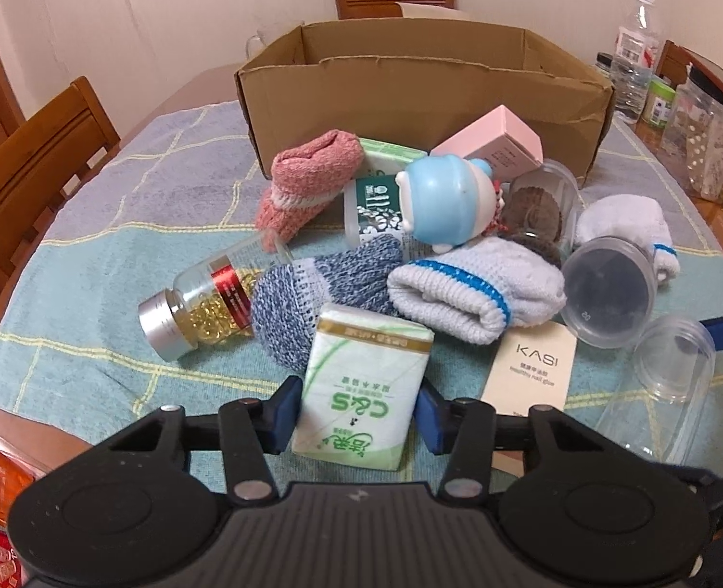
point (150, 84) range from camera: 1.23 meters
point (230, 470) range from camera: 0.06 meters
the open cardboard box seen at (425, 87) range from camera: 0.21 meters
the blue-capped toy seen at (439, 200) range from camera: 0.15 meters
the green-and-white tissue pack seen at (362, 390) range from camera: 0.13 meters
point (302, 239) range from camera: 0.25 meters
